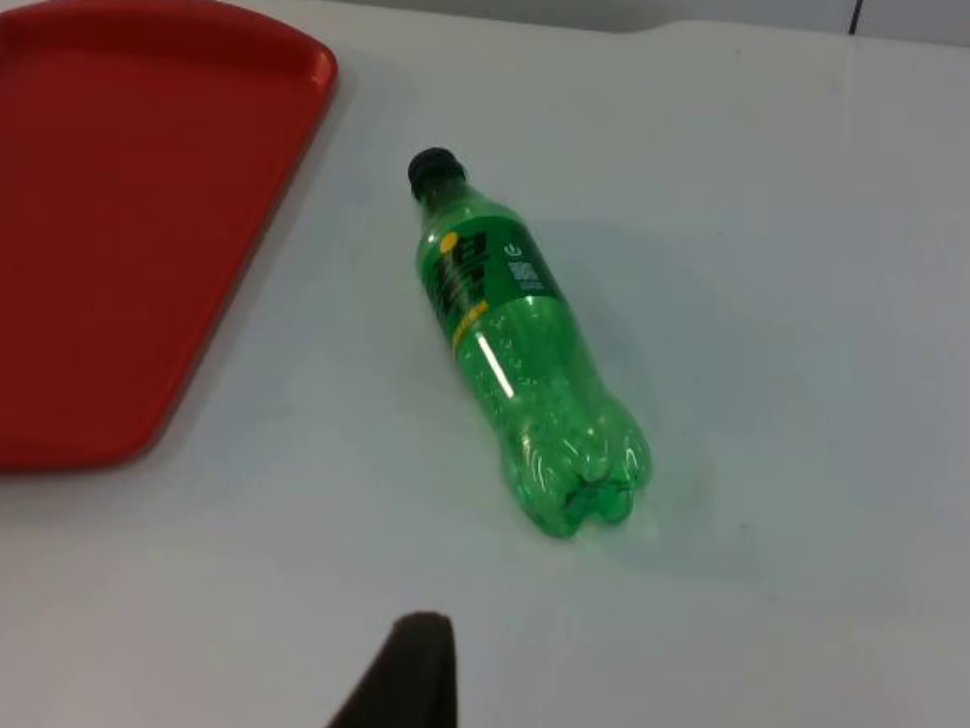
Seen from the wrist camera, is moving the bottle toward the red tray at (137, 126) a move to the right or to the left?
Left
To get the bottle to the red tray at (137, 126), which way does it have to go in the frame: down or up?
Up
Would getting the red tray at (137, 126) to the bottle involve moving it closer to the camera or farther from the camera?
Closer
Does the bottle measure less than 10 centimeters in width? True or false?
True
